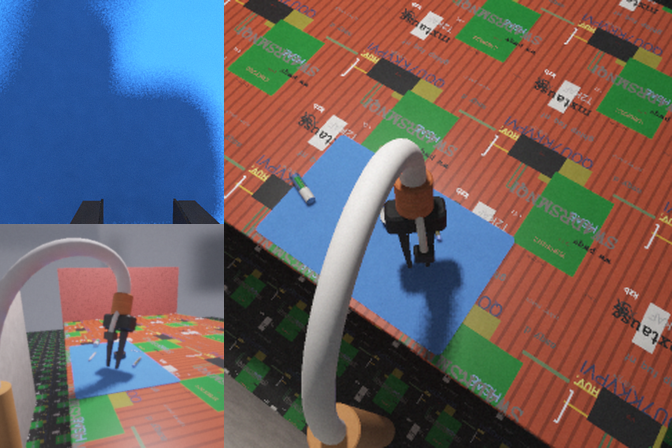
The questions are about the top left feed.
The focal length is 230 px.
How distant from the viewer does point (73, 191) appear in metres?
0.097

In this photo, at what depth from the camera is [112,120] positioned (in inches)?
4.08

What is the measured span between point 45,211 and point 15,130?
3.7 centimetres

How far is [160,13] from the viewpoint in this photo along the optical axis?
115 millimetres

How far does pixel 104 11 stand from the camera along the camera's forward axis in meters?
0.115

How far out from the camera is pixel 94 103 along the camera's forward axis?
105mm

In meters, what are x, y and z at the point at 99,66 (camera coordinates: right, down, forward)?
(-0.006, -0.022, 0.109)

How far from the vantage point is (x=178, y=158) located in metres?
0.100

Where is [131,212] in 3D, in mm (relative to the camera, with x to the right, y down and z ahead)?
(8, 42, 96)

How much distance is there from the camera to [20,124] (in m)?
0.102

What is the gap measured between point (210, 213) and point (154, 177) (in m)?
0.027

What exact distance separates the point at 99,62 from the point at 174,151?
0.175 ft

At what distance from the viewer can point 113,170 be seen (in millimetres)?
99

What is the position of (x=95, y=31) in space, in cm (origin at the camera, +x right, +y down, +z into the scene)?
(-0.8, -3.9, 11.3)

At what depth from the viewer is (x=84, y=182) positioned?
0.321 feet
